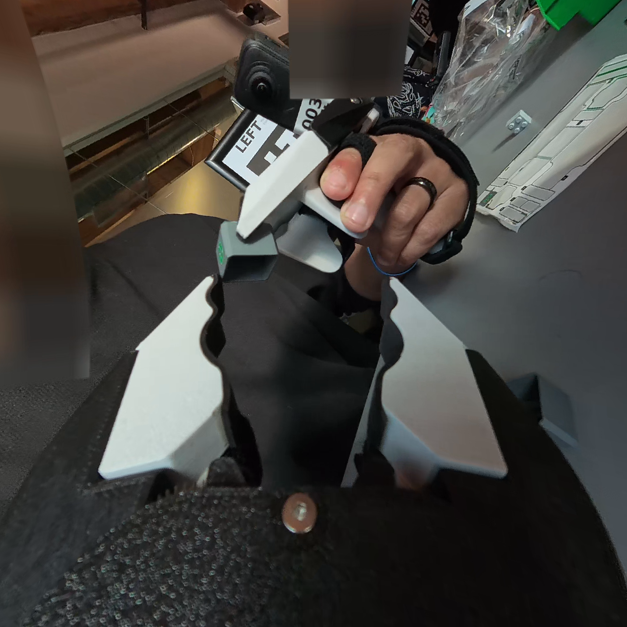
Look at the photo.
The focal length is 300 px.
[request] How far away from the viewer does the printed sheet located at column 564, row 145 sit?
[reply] roughly 23.9 centimetres
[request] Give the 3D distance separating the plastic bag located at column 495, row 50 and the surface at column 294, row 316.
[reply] roughly 50.6 centimetres
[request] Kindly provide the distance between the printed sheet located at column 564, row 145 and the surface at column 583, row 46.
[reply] roughly 18.6 centimetres
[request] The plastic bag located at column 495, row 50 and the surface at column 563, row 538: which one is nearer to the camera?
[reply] the surface at column 563, row 538
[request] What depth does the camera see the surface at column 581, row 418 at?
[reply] roughly 12.4 centimetres
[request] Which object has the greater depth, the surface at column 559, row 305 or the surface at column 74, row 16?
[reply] the surface at column 74, row 16
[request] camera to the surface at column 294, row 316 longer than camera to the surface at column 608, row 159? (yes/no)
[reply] yes
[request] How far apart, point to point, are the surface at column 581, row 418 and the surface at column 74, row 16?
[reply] roughly 361.9 centimetres
